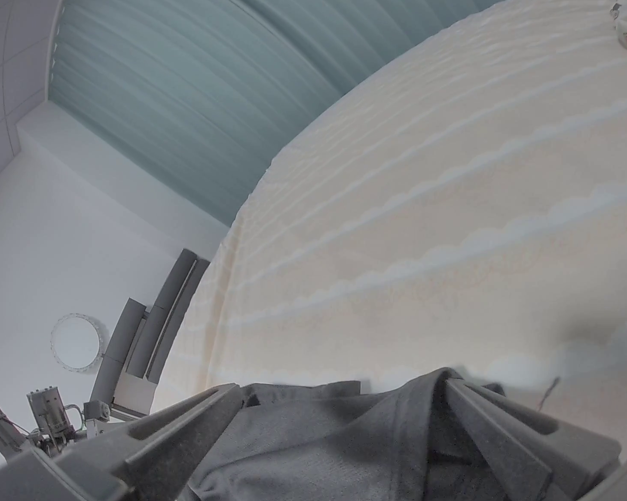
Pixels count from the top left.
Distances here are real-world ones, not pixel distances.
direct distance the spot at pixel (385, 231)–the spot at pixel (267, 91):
1.497m
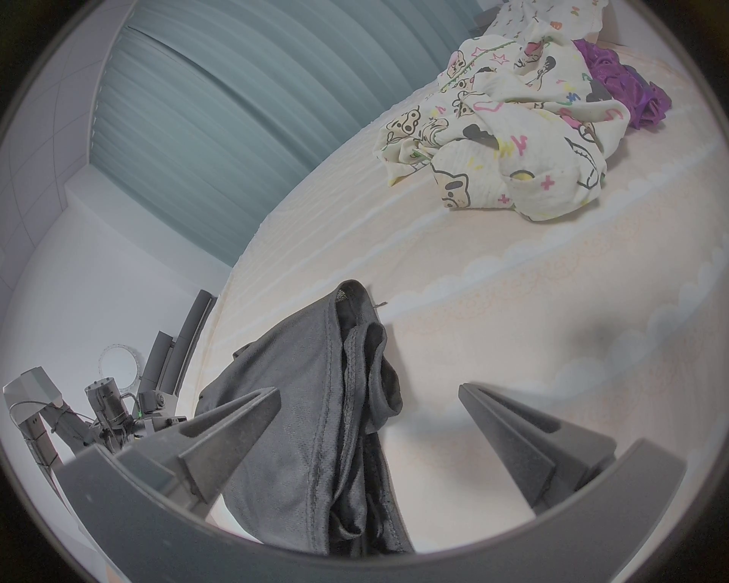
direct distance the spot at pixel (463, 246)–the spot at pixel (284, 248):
0.416m
